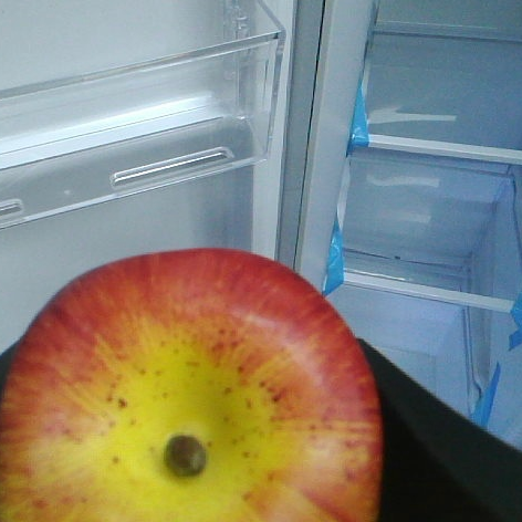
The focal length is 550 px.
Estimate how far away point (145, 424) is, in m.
0.083
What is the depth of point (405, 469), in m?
0.085
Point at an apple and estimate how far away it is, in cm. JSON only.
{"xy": [187, 366], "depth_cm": 8.9}
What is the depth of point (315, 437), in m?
0.085
